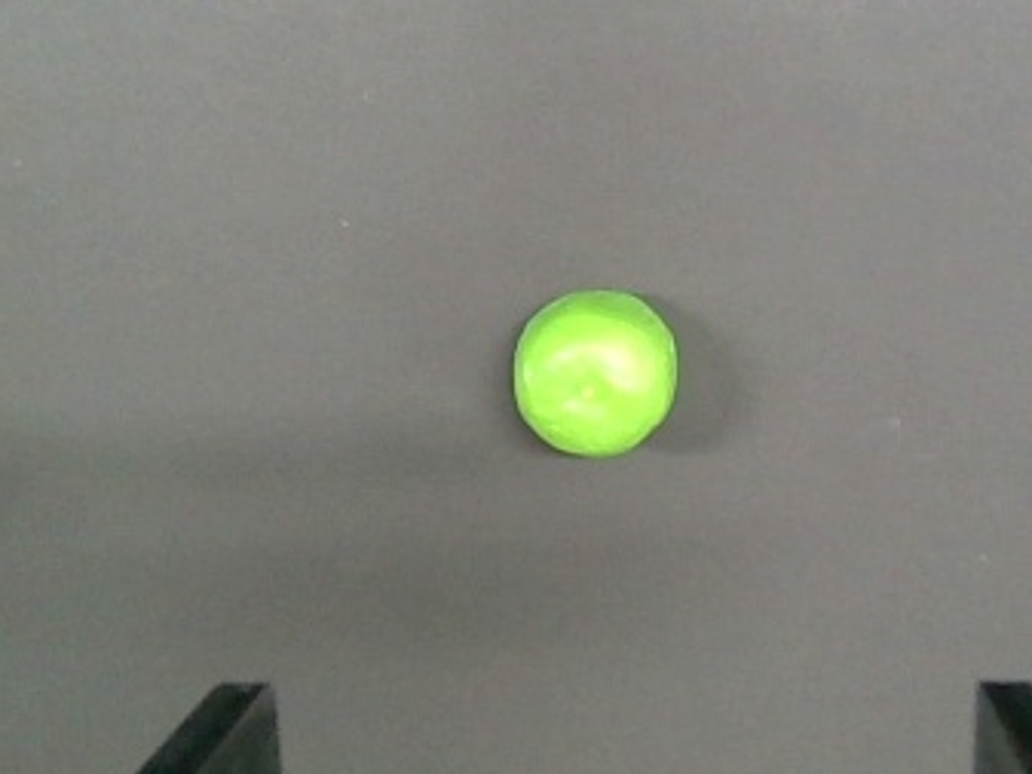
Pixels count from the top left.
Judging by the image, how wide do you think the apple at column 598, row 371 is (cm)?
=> approximately 7.7 centimetres
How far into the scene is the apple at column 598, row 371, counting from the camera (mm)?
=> approximately 536 millimetres
